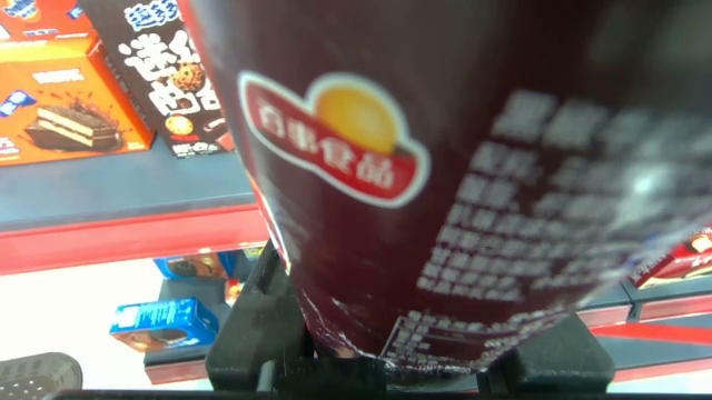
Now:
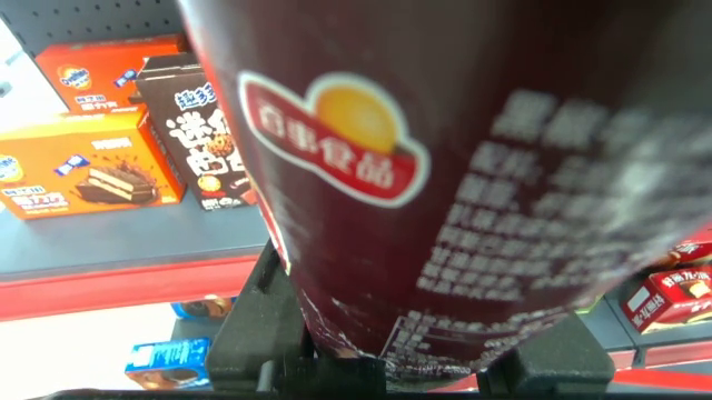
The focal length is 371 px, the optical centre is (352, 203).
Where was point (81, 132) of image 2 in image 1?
[19, 61]
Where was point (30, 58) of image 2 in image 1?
out of view
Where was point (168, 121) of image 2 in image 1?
[121, 46]
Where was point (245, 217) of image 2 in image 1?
[223, 164]
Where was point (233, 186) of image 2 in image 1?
[206, 128]
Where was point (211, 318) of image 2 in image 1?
[199, 278]
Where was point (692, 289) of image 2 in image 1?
[695, 243]
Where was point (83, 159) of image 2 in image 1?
[28, 96]
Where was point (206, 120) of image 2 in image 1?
[167, 45]
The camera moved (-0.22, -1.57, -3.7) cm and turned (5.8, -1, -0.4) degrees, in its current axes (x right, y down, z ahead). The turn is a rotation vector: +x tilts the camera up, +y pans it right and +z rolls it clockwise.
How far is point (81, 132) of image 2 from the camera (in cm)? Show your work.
Match in image 1: (19, 61)
Lens distortion: small
Without the rotation = (19, 61) rotated by (-5.8, 1, 0.4) degrees = (42, 102)
Parallax in x = 42 - 81 = -39 px
Pixels from centre = 42 - 352 = -310 px
Depth = (focal length · move right - pixels from centre · move ahead) / parallax = (371 · (-0.22) - (-310) · (-3.7)) / (-39) = (-81.62 - 1147) / (-39) = -1228.62 / (-39) = 31.5 cm
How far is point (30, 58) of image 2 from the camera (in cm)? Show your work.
Match in image 1: out of view, so can't triangulate
Estimated depth ≈ 46.4 cm
